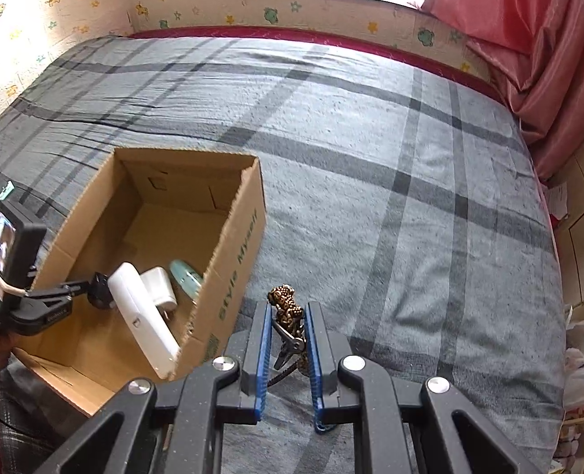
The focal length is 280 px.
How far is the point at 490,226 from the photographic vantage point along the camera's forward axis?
1.283 feet

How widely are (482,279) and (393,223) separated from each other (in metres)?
0.164

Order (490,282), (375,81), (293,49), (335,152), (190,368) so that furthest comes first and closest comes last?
1. (293,49)
2. (375,81)
3. (335,152)
4. (490,282)
5. (190,368)

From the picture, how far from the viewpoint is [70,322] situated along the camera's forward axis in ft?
0.882

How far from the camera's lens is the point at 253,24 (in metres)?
1.056

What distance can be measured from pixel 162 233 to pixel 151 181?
77 mm

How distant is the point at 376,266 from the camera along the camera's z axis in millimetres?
350

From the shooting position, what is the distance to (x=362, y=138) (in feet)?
1.635

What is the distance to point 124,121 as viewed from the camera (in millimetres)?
554

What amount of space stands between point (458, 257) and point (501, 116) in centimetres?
57.6

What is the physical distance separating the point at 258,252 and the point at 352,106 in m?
0.413

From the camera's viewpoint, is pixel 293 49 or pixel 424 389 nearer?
pixel 424 389

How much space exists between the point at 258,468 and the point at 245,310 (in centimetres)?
18.3

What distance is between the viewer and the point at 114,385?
0.826 feet

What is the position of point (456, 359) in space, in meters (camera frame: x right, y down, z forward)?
(0.201, 0.149, 0.273)

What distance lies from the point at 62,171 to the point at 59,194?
8.0cm

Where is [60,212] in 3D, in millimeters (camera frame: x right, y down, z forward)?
(-439, -47, 391)

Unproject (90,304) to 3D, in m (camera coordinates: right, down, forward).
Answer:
(-0.280, 0.093, 0.305)

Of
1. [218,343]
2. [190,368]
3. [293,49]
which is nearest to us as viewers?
[190,368]

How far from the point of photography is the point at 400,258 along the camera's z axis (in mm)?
357

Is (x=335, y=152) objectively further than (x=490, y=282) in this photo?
Yes

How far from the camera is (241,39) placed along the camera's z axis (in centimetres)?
79.1

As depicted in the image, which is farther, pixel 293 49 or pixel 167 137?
pixel 293 49
